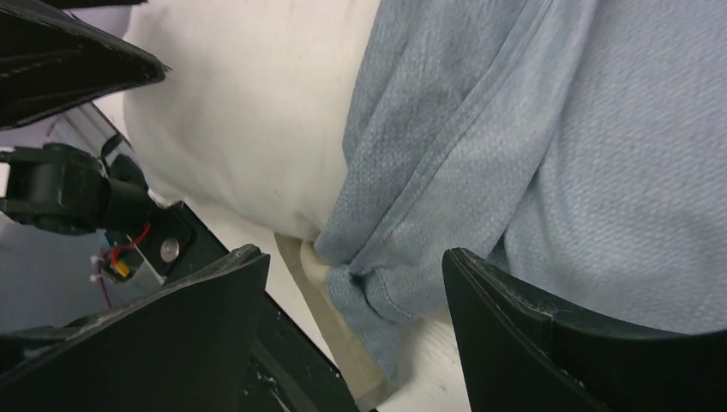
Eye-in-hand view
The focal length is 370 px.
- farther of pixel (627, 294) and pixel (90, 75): pixel (90, 75)
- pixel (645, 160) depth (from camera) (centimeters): 14
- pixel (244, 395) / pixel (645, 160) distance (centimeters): 39
